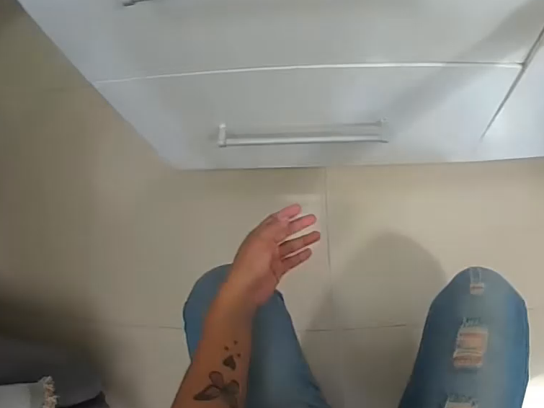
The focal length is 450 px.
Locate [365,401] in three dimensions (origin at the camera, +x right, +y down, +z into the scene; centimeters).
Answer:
(15.6, 39.7, 81.5)

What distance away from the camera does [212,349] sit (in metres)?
0.464

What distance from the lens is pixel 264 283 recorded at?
0.531 metres

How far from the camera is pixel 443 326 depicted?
59.4 centimetres

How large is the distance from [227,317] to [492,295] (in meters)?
0.378

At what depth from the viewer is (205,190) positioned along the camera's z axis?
91.3 cm

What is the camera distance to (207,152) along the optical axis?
2.351 feet

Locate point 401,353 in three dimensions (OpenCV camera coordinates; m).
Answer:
(0.238, 0.306, 0.833)

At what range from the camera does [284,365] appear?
1.819ft

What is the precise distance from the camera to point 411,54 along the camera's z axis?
487mm

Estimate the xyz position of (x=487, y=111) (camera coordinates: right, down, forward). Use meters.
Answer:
(0.321, -0.138, 0.600)

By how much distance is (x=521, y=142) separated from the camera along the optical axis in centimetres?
65.8

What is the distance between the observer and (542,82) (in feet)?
1.624
